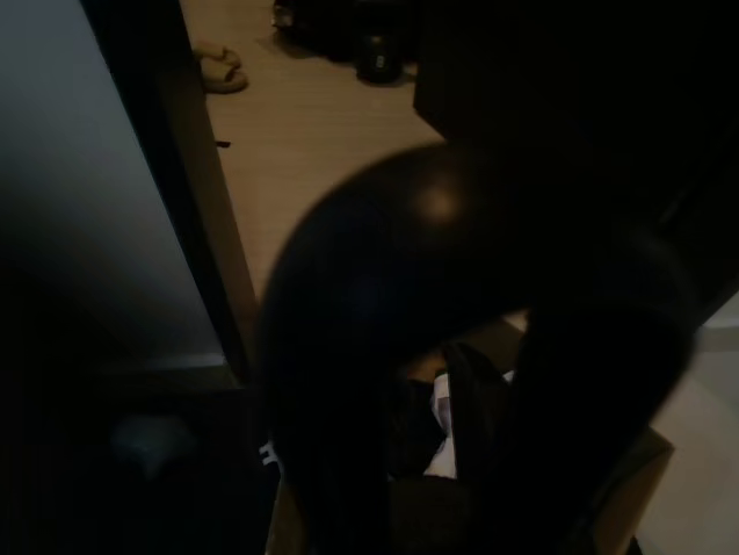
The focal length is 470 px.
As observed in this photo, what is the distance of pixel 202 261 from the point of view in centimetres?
51.4

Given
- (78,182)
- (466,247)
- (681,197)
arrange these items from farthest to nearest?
(681,197) > (78,182) > (466,247)

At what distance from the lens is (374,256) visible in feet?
0.299

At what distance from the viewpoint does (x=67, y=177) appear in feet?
1.371

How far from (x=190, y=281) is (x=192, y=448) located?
25.7 centimetres

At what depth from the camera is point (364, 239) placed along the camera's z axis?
0.094 metres

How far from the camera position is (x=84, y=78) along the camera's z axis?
0.354 metres

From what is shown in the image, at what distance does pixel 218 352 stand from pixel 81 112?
1.220ft

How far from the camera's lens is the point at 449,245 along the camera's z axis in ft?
0.291

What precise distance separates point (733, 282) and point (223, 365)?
75.7 cm

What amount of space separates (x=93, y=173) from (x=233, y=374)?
35.9cm

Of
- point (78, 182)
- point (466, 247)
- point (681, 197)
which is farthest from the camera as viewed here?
point (681, 197)

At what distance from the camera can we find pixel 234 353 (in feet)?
2.123

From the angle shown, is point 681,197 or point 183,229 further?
point 681,197

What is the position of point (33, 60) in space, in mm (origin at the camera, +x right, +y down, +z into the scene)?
(-245, -158, 340)

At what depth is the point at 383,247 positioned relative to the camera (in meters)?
0.091

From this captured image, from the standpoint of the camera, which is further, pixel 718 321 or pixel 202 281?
pixel 718 321

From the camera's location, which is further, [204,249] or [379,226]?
[204,249]

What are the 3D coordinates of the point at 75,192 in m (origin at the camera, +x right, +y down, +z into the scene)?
(-0.272, -0.079, 0.432)

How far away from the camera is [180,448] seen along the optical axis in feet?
2.055

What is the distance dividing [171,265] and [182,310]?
3.26 inches

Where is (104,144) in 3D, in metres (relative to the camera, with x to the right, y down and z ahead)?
(-0.226, -0.113, 0.399)

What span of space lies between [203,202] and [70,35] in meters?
0.185
